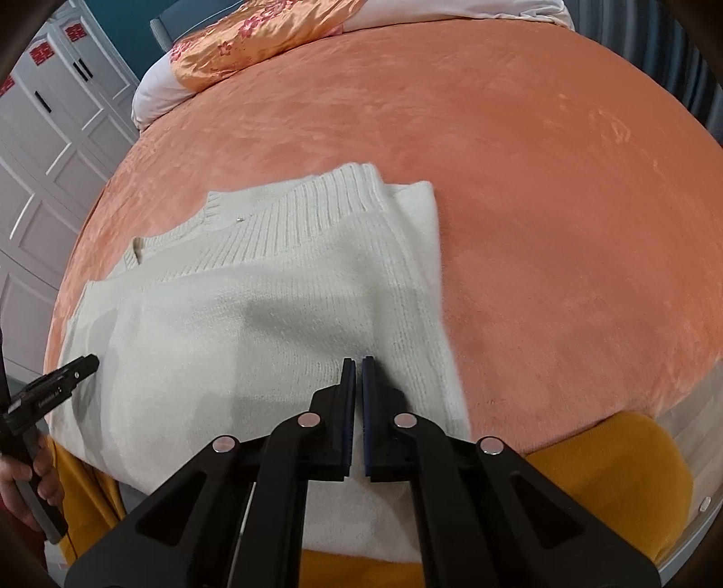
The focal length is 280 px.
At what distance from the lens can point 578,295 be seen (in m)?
0.14

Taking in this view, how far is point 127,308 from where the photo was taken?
0.656 ft

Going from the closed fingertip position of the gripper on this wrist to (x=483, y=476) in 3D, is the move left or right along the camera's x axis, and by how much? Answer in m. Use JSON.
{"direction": "right", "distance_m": 0.030}

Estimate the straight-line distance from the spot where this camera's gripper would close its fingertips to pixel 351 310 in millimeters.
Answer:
33

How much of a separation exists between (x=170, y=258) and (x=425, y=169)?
0.788 ft

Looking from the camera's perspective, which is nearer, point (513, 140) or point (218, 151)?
point (513, 140)

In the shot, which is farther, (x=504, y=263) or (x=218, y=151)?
(x=218, y=151)

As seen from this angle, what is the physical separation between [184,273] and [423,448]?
8.36 inches

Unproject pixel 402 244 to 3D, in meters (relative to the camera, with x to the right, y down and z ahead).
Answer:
(0.022, -0.029, 0.149)

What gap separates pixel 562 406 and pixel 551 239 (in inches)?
4.46

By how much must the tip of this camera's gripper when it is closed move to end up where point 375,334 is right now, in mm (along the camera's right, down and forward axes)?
(5, -19, 1)

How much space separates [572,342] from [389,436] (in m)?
0.13

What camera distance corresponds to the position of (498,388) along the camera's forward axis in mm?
135

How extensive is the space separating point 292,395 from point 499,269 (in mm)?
144

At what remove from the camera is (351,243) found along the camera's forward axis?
0.16m

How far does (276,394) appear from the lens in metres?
0.13

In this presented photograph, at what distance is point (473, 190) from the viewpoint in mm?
194

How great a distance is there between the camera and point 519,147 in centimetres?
20.3

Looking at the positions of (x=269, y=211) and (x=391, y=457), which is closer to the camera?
(x=391, y=457)

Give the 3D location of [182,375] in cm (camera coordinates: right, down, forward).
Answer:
(-12.0, 5.2, 15.3)

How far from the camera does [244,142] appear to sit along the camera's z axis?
1.032ft

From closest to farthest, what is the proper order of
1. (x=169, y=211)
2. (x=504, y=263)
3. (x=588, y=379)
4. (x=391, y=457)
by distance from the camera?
(x=391, y=457), (x=588, y=379), (x=504, y=263), (x=169, y=211)

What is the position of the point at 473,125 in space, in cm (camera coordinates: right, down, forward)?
(11.3, -17.3, 22.7)

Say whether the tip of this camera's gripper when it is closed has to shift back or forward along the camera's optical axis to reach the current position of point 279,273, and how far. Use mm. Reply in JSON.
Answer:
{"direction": "forward", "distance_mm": 35}

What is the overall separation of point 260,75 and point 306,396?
73.2cm

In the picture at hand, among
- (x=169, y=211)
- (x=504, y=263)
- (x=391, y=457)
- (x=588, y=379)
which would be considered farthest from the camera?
(x=169, y=211)

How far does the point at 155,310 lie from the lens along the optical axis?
7.27 inches
